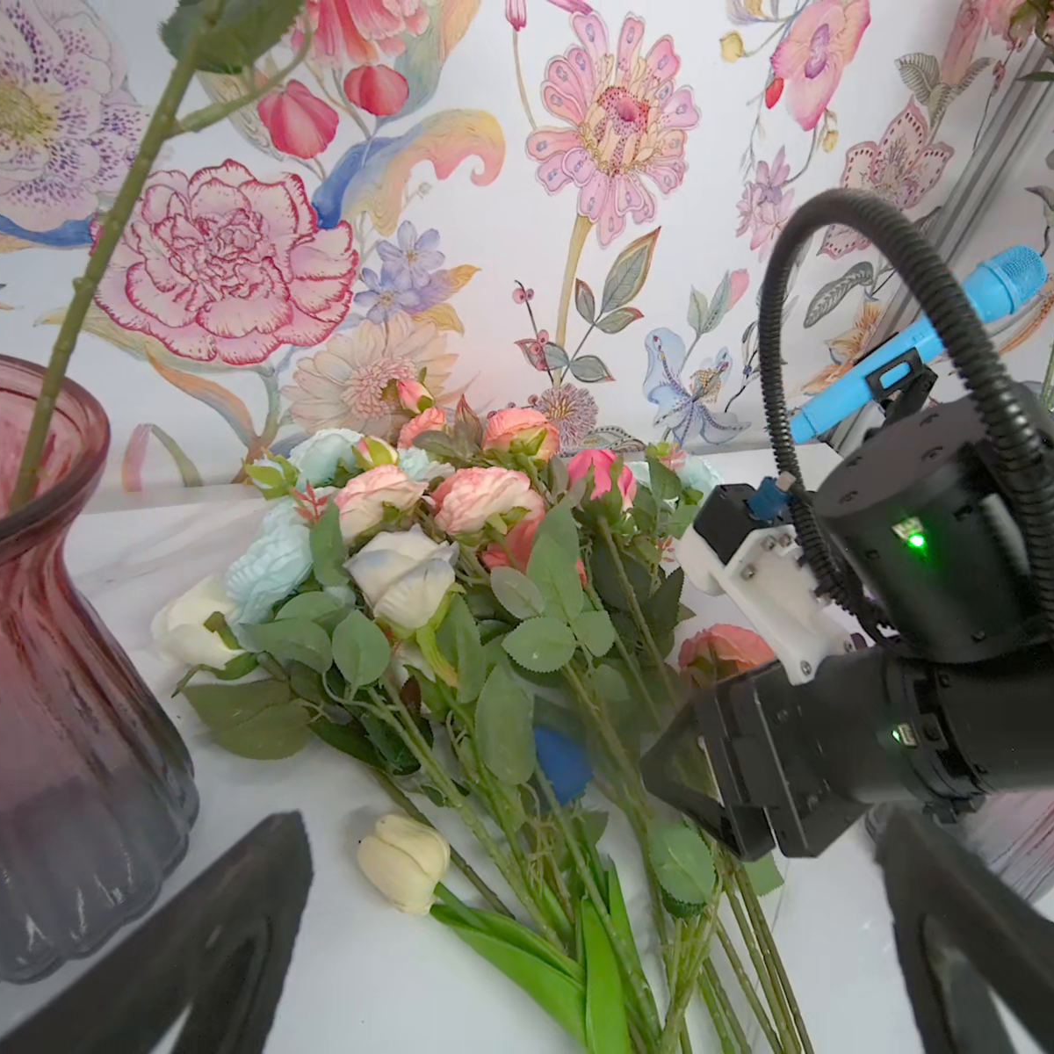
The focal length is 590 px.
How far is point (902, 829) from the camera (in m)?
0.091
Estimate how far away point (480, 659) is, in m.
0.332
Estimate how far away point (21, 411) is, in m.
0.180
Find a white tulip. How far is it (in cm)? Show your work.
Position in the image: (404, 863)
Opposite edges: (360, 841), (440, 880)
Apparent size = √((440 - 360)² + (880 - 841)²) = 89 px
Physical size ≈ 4.3 cm
Distance = focal length · physical size / apparent size = 590 · 4.3 / 89 = 28.5 cm
